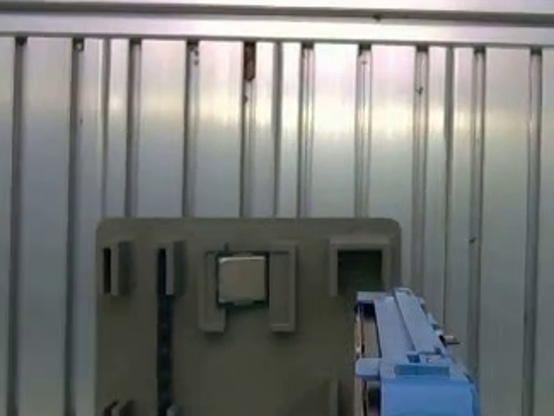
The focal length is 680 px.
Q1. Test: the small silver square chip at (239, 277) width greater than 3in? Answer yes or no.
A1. No.

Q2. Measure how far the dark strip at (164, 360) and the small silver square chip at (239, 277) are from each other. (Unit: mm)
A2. 76mm

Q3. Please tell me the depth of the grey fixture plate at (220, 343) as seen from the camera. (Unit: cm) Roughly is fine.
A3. Roughly 46cm.

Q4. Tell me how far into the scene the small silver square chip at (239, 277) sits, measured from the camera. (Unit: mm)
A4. I'd say 451mm.

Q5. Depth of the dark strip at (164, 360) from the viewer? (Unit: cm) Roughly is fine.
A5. 45cm from the camera.

